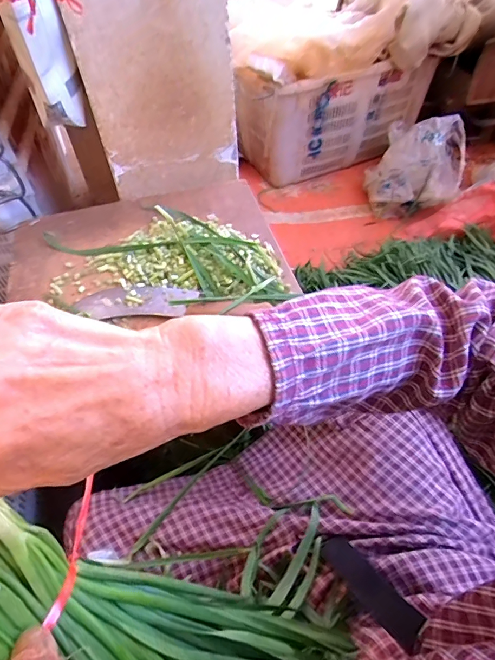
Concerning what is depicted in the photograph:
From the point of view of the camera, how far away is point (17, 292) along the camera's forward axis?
64.3cm

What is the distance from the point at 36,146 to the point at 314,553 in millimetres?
1128

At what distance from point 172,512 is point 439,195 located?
1.126 meters

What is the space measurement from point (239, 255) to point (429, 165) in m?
0.848

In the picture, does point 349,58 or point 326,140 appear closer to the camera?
point 349,58

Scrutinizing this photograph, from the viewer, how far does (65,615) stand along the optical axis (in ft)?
0.725

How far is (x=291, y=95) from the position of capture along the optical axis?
3.751 ft

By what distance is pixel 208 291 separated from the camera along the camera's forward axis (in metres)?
0.605

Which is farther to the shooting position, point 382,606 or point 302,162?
point 302,162

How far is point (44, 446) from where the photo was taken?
167mm

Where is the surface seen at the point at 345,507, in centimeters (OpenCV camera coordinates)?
(11.4, 20.5, 47.7)

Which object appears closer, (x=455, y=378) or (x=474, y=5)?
(x=455, y=378)

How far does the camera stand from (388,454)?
47.8cm

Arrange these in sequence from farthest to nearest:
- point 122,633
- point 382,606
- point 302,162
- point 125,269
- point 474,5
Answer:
point 302,162, point 474,5, point 125,269, point 382,606, point 122,633

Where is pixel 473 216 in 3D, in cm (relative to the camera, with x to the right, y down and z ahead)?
(67.0, -33.7, 122.5)

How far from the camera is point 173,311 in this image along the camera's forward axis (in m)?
0.574

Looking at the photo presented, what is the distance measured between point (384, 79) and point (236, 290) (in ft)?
3.182

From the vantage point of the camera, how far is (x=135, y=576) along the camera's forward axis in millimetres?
269

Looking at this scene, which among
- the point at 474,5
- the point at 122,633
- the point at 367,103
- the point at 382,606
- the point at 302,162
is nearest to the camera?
the point at 122,633

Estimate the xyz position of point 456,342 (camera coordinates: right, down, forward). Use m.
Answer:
(0.128, 0.007, 0.253)

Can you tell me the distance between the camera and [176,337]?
19.3cm

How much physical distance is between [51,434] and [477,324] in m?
0.237

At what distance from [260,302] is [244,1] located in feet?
3.544
